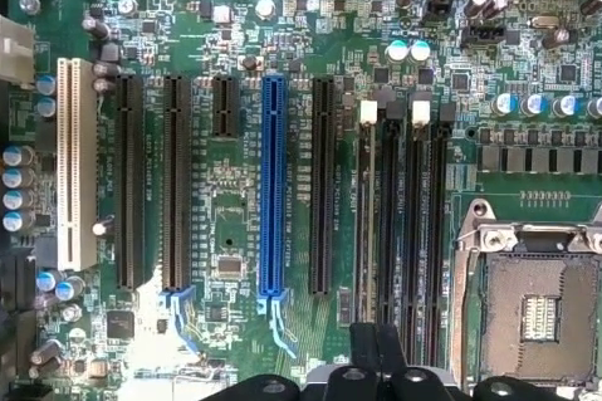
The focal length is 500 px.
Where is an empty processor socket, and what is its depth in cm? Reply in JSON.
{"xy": [544, 313], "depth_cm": 21.4}
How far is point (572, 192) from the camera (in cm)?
21.2
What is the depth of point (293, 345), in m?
0.216
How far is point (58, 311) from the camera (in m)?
0.215
